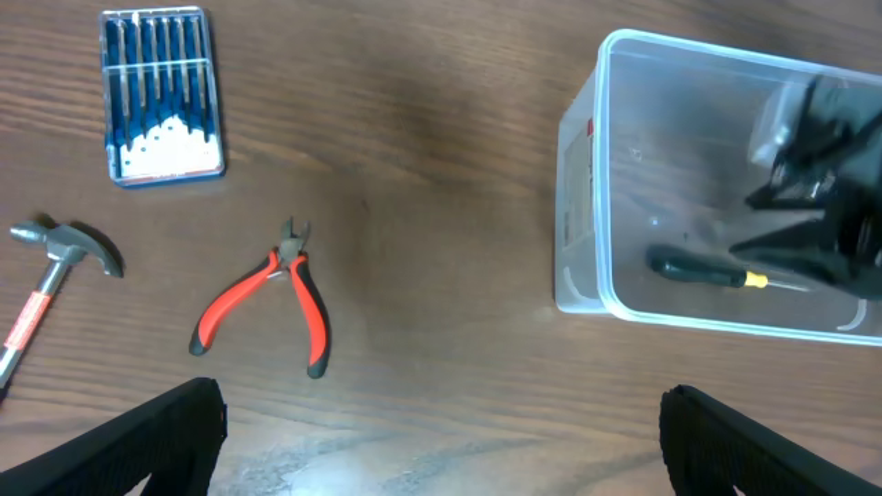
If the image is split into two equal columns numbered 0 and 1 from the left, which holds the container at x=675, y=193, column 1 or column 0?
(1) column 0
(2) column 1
(2) column 1

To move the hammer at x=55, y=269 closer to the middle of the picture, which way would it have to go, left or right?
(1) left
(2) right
(2) right

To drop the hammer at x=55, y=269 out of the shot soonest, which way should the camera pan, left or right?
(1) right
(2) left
(1) right

